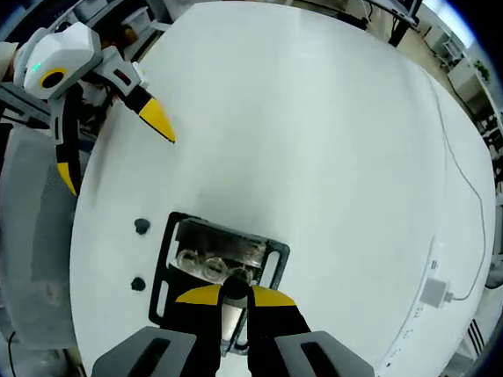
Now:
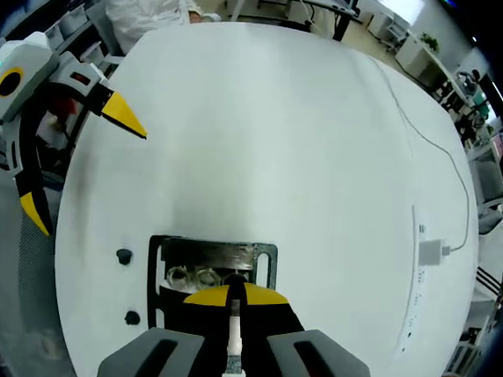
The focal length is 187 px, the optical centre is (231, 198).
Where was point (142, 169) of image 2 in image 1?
[173, 144]
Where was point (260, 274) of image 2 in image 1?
[268, 270]
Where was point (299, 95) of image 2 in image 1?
[345, 97]
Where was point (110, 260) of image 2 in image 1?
[127, 227]
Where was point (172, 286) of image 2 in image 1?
[181, 267]
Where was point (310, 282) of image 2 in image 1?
[312, 289]
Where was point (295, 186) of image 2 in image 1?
[321, 192]
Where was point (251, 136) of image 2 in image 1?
[288, 131]
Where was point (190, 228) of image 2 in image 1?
[210, 212]
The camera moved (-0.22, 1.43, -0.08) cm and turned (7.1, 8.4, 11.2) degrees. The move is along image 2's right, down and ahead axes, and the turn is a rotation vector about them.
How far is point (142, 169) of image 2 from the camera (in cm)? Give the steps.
Same point in image 1: (173, 144)
Lens distortion: too large to triangulate
Estimated depth ≈ 21.0 cm
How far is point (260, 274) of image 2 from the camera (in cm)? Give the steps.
Same point in image 1: (268, 270)
Lens distortion: too large to triangulate
Estimated depth ≈ 18.0 cm
